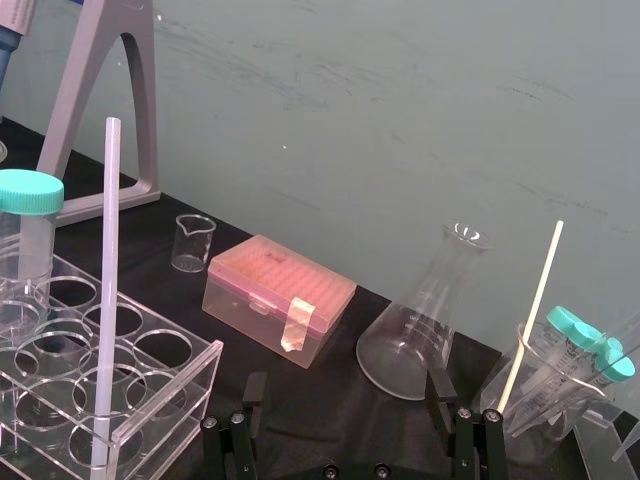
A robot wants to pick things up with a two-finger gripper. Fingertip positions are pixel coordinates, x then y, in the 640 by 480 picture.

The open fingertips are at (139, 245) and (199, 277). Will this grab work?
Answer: No

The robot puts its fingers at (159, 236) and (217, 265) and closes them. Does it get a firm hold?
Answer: Yes

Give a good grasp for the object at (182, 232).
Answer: [[161, 242], [220, 252]]

